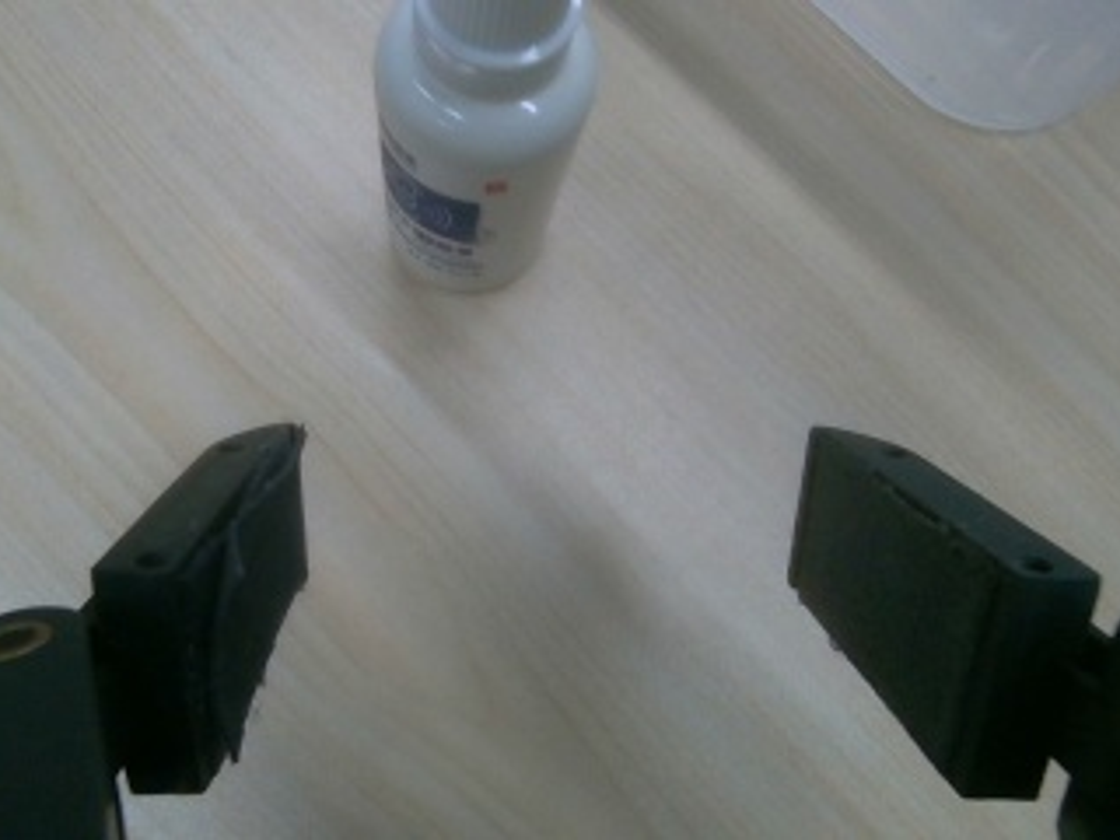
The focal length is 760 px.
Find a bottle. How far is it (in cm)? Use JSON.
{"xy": [481, 148], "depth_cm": 9.8}
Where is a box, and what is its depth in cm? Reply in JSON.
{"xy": [1013, 61], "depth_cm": 16.8}
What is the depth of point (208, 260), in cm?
14.4
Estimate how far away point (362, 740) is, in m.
0.130
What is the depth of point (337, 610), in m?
0.134
